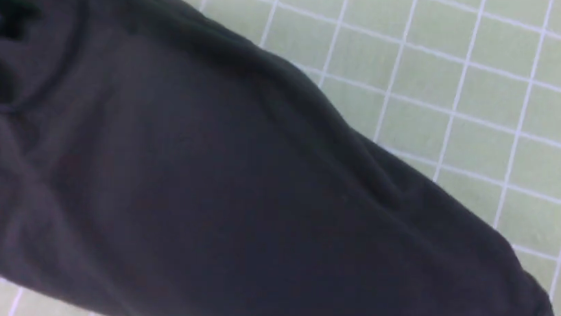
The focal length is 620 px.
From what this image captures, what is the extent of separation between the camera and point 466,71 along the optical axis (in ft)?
1.442

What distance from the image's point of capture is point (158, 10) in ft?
1.442

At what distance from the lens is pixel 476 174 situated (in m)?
0.421

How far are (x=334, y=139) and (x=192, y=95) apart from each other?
100 mm

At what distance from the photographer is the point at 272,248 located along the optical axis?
15.96 inches

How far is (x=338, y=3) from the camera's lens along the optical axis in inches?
17.87

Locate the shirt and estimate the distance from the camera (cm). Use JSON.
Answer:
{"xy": [192, 207], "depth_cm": 41.8}

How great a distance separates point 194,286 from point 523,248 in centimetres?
22.2

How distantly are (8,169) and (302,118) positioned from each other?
0.195m

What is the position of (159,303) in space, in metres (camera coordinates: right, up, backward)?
(-0.078, -0.094, -0.405)

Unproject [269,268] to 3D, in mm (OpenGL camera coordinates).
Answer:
(-7, -72, -403)

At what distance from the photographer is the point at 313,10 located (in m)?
0.453

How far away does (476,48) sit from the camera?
44.4 centimetres

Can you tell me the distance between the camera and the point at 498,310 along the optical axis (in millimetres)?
387

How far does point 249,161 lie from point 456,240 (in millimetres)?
147
